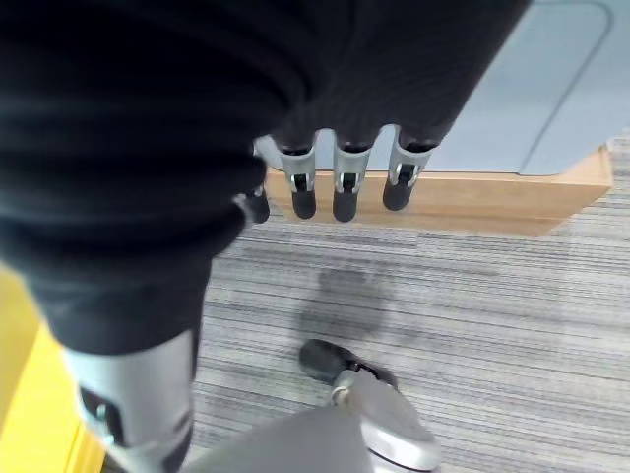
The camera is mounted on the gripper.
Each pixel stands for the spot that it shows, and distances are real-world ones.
Tell me the distance between point (409, 296) and point (621, 317). 34.9cm.
Taking point (610, 91) as the closer one, how much farther is point (266, 402)? 28.9cm.
Please determine whether point (425, 376) is closer to the camera than point (337, 99). Answer yes or no. No.
How far does point (378, 298) sit from point (266, 402)? 28.5cm.
Along the viewing direction, how far away is point (621, 317)? 52.5cm.
What is the direct line distance between point (337, 99) and point (610, 91)? 36.2cm.
